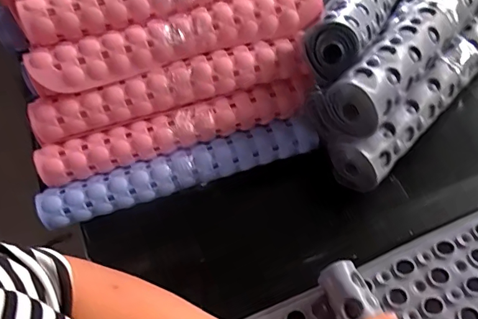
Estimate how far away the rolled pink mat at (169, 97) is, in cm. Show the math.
Edges: (32, 125), (301, 54)
Actual span ≈ 35.3 cm
Span in the image = √((301 − 32)² + (125 − 54)²) = 278 px
Focal length ≈ 450 px
Depth = focal length × actual span ÷ span in the image = 450 × 35.3 ÷ 278 = 57.1 cm
